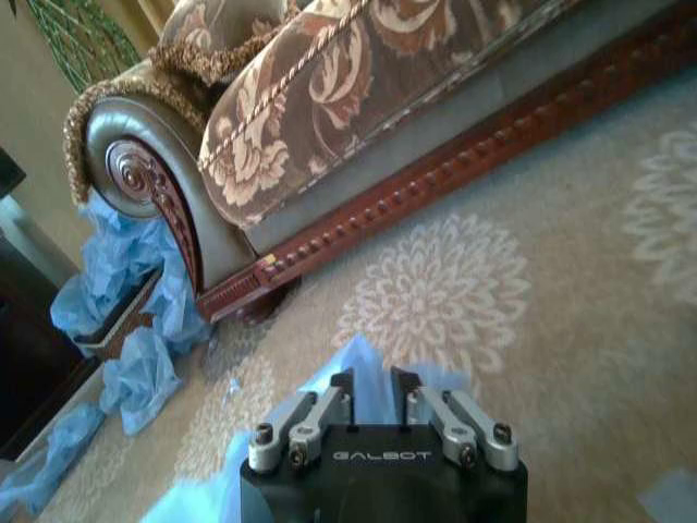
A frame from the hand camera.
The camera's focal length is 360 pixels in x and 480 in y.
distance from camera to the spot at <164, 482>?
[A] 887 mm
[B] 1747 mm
A
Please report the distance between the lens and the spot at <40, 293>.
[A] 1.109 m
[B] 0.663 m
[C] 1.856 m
C
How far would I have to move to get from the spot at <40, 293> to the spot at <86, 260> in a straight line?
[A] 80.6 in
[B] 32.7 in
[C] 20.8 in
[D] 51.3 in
B
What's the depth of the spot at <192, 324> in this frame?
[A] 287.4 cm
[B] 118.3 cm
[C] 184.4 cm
B
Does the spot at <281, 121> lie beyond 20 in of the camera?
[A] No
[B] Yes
B
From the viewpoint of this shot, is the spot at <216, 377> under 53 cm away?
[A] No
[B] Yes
A
